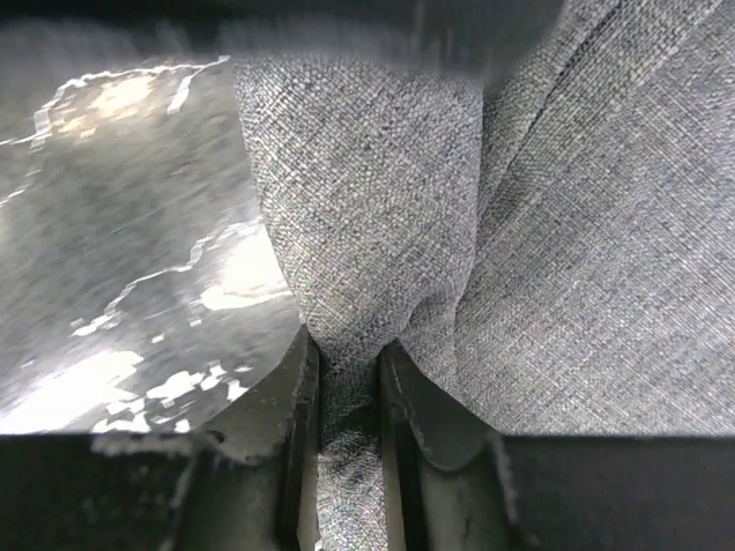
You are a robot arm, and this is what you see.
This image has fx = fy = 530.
What's the range from the camera to the surface at (239, 124)?
The surface at (239, 124) lies at roughly 13.9 cm from the camera.
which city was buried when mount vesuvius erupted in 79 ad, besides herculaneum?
pompeii
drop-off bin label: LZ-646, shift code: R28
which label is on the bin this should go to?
it should go to the bin labelled LZ-646.
What distance separates the surface at (674, 38) from the camera?
The surface at (674, 38) appears at a camera distance of 12.1 cm.
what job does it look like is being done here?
it looks like the gripper is grabbing a grey cloth, maybe to move or fold it.
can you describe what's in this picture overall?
a close-up of a dark gripper with its two jaws pinching a bunched-up piece of grey woven cloth. the cloth covers most of the right side, and on the left there's a shiny dark marbled surface with white veins and bright reflections.
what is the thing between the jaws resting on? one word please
tabletop
I want to know how far the surface at (464, 401) is from the camera.
Measured from the camera, the surface at (464, 401) is 16.1 cm away.
